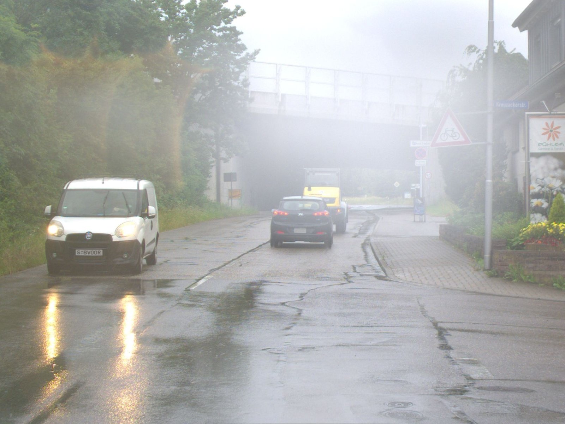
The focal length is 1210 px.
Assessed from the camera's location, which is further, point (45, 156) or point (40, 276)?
point (45, 156)

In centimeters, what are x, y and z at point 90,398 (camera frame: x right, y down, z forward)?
(-140, 135, 888)

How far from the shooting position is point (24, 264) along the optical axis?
872 inches

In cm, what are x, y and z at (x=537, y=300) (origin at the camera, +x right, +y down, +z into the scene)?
(398, 137, 1886)

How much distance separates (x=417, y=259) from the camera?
1025 inches

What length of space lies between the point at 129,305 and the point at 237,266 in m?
3.16

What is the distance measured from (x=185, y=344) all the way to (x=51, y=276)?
9220mm

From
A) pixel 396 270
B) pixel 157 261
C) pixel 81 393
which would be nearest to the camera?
pixel 81 393

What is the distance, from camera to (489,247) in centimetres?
2483

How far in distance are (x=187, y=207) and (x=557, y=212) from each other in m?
32.7

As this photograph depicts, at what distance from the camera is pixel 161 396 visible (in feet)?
29.4

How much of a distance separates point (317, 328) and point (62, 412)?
18.2 feet

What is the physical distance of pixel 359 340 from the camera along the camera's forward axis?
12.4 m

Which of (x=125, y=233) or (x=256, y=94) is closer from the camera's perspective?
(x=125, y=233)

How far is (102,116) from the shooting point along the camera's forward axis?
46.9 m

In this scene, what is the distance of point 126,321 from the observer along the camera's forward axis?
71.4 feet

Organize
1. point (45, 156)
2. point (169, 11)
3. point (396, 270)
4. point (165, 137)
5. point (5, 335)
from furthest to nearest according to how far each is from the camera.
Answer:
point (169, 11) → point (165, 137) → point (45, 156) → point (396, 270) → point (5, 335)

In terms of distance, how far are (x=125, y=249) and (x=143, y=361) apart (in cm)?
1131

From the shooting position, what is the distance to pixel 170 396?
8.84m

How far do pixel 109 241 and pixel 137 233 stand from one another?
54cm

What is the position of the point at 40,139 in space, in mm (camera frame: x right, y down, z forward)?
(-6301, -1860, 31548)

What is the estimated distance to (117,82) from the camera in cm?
4935

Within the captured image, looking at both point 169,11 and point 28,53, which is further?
point 169,11
